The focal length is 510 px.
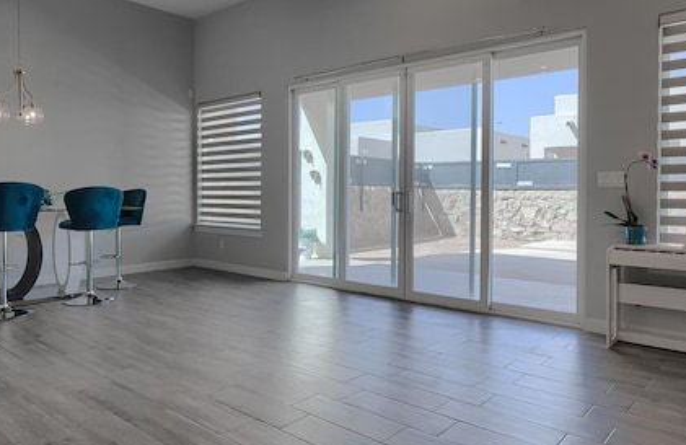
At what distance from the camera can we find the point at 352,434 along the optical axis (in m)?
2.37

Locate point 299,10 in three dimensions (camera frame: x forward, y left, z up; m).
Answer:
(5.96, 0.51, 2.50)

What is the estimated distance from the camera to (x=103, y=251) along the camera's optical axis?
6590mm

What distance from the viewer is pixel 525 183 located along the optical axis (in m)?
4.32

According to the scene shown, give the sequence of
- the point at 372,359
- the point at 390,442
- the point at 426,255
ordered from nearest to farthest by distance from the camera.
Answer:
the point at 390,442 → the point at 372,359 → the point at 426,255

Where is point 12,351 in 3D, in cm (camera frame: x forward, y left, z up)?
(367, 223, -86)

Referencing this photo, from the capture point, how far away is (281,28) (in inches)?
244

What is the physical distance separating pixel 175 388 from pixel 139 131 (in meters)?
4.79

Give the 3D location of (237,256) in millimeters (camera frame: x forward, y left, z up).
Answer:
(6937, 1392, -440)

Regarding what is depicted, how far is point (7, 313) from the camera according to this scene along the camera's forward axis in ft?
15.4

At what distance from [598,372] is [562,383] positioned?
35 centimetres

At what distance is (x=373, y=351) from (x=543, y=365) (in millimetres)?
1096

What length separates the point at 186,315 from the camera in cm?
465

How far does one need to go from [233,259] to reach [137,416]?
4.42 metres

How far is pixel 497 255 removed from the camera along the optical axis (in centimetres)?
455

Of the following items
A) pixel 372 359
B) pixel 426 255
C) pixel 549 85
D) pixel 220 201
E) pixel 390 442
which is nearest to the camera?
pixel 390 442

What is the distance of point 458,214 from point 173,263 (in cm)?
438

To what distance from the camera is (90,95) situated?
6397mm

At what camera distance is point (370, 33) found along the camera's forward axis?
5.25 metres

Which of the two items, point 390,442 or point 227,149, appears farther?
point 227,149

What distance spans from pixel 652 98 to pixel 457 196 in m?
1.80

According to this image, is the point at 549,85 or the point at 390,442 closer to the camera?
the point at 390,442

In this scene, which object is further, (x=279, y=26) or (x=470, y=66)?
(x=279, y=26)
